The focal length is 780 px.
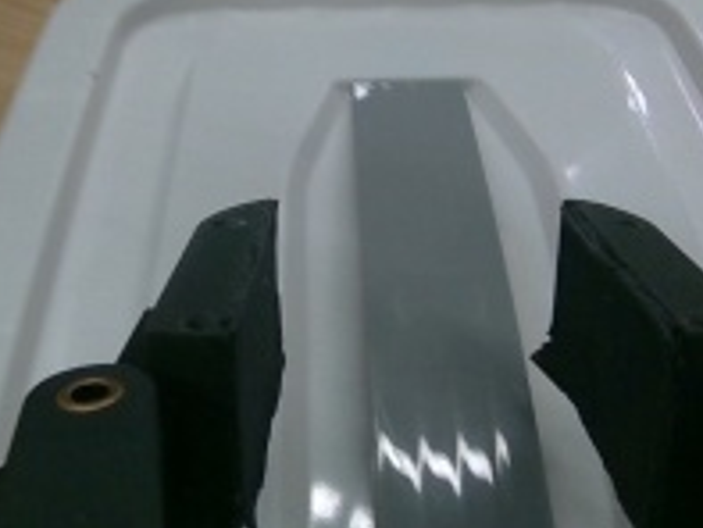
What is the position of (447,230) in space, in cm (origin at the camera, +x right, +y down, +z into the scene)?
(1.8, -0.6, 14.4)

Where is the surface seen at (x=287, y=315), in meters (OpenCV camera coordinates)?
(-0.012, 0.009, 0.145)

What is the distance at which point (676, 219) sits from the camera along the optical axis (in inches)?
6.31

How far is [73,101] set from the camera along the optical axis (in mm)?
174

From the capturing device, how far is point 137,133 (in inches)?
6.81

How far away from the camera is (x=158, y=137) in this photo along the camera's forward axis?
17.3cm

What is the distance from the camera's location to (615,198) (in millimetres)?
163

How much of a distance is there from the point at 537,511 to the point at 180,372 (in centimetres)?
6.4

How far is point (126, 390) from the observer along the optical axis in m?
0.069

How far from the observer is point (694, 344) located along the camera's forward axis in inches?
2.78

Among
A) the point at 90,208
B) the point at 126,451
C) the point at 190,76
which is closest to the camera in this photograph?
the point at 126,451

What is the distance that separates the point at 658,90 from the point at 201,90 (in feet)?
0.360

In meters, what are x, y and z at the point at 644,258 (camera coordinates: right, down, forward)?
(0.032, -0.001, 0.084)

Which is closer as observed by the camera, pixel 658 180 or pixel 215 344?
pixel 215 344

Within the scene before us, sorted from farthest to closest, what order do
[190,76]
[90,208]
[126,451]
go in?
[190,76], [90,208], [126,451]

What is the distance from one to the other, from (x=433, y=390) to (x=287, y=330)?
0.032 m

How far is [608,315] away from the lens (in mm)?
84

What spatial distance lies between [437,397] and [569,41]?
0.374 ft

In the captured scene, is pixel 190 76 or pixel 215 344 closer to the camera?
pixel 215 344

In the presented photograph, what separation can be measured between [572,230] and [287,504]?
0.063 m

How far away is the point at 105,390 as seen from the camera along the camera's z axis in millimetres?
70

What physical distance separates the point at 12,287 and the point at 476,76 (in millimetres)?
114
